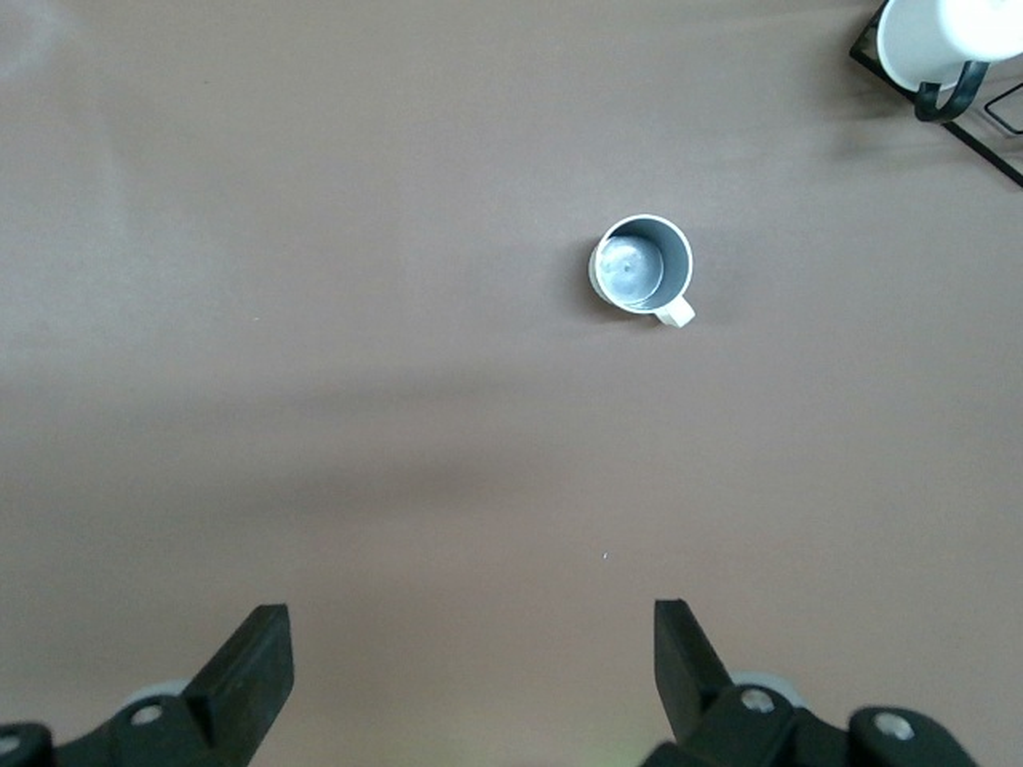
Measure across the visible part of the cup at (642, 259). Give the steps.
Physical span ≈ 9.3 cm
Opposite edges: (642, 214), (642, 313)
Apparent span = 313 - 214 = 99 px
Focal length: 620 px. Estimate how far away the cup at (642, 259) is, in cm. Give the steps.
Depth = focal length · physical span / apparent span = 620 · 9.3 / 99 = 58.2 cm
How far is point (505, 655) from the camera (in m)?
0.686
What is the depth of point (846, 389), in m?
0.628
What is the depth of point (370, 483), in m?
0.659
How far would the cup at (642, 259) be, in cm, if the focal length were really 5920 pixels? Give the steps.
Depth = focal length · physical span / apparent span = 5920 · 9.3 / 99 = 556.1 cm
